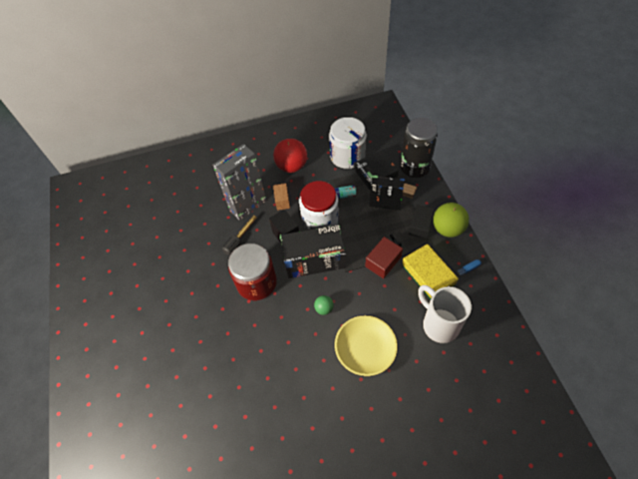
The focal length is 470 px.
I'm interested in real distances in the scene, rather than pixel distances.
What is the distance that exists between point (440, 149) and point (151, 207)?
1314mm

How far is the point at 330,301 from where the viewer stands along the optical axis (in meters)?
0.969

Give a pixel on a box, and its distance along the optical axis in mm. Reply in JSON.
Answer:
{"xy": [386, 193], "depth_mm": 1071}

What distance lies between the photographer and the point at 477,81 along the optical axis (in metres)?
2.247

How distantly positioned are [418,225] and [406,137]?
20.4 cm

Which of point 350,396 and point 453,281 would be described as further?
point 453,281

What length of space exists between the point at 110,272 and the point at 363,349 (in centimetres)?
59.4

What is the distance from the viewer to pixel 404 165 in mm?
1149

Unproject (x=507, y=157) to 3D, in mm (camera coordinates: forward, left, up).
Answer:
(1994, -795, 346)

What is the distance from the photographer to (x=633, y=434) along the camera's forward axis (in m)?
1.410

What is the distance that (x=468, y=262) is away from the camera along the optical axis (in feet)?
3.404

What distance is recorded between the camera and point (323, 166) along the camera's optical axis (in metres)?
1.205

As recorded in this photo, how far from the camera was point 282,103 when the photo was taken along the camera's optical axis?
137.0cm

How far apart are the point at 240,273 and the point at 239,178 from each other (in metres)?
0.221

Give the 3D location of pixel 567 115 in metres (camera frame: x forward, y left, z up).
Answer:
(2.101, -1.102, 0.550)

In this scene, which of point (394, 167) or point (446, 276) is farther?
point (394, 167)

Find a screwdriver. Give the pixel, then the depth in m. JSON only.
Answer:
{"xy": [236, 239], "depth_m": 1.073}

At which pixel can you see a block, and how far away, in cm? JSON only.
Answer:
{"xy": [281, 197], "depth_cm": 111.9}

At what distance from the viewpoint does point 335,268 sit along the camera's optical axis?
103.8 cm

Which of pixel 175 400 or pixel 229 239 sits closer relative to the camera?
pixel 175 400
